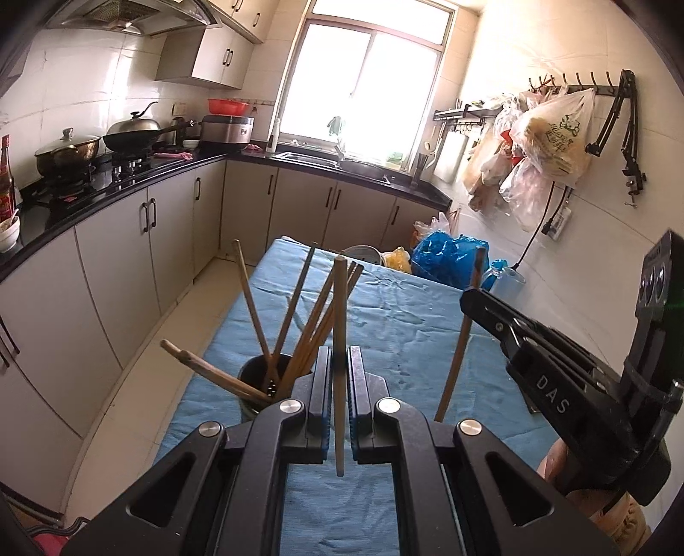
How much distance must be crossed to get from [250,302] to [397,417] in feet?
0.648

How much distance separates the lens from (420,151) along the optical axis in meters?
1.778

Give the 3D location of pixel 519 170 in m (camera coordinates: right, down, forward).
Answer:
(0.602, -0.386, 0.666)

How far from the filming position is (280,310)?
471 mm

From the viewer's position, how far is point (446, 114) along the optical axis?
1381 mm

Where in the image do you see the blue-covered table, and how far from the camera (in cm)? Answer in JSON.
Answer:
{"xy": [411, 317], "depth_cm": 56.7}

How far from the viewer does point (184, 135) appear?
131.5 cm

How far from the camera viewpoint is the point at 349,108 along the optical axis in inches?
68.34

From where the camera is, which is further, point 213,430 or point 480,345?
point 480,345

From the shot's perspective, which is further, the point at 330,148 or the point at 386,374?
the point at 330,148

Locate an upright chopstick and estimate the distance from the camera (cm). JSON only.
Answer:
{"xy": [340, 342], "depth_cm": 11.7}

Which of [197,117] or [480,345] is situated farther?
[197,117]

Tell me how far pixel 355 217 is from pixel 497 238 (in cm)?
88.0

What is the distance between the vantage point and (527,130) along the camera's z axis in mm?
515

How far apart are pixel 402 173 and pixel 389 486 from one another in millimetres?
2051

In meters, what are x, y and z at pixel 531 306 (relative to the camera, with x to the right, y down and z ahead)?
(0.627, 0.067, 0.693)

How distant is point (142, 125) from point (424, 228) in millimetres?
1513

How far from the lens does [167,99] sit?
112.0 cm

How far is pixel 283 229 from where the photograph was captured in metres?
1.662
